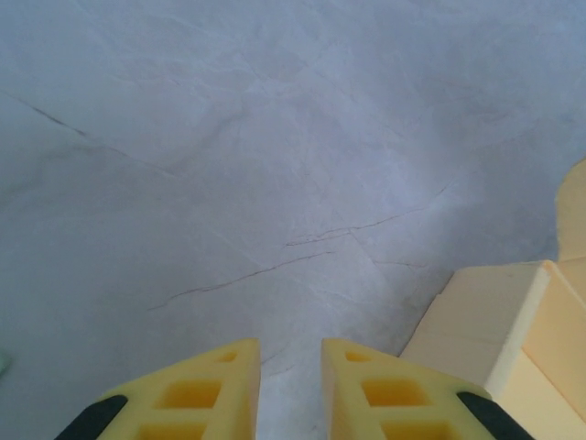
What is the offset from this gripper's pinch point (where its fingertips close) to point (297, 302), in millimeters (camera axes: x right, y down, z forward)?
(3, -4, 45)

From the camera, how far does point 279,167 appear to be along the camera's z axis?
0.146 metres

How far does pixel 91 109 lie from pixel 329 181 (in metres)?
0.094

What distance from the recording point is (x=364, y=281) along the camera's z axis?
0.492 feet

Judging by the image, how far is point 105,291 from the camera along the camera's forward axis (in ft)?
0.381

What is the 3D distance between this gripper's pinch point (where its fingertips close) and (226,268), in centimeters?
4.8

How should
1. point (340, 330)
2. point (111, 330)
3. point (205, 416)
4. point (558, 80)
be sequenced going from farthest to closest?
point (558, 80) > point (340, 330) > point (111, 330) > point (205, 416)

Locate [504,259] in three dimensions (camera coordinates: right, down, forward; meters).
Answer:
(0.110, 0.020, 0.180)

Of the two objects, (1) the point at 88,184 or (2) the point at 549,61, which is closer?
(1) the point at 88,184

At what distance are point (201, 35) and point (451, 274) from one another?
152 millimetres

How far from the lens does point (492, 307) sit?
0.439 ft

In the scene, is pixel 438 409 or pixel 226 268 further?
pixel 226 268

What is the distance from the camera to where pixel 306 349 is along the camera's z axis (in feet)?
0.445

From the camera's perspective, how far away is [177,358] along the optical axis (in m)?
0.120

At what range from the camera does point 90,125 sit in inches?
4.88

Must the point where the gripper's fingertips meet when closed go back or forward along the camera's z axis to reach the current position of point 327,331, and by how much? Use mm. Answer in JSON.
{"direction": "forward", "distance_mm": 47}

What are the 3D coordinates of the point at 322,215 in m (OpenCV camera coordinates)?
(0.014, -0.002, 0.149)

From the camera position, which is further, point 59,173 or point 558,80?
point 558,80

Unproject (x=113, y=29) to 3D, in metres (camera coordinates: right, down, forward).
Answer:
(-0.065, -0.072, 0.133)

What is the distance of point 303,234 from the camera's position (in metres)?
0.144

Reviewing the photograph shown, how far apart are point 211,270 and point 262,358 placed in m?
0.037

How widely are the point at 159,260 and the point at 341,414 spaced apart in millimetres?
83

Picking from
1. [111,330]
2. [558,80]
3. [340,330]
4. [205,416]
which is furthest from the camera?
[558,80]

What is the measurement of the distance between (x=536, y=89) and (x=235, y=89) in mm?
188

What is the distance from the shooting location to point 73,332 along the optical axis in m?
0.111

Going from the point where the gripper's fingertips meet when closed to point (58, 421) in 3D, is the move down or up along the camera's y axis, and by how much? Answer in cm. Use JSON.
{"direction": "down", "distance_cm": 2.4}

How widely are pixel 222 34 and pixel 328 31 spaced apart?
0.052 meters
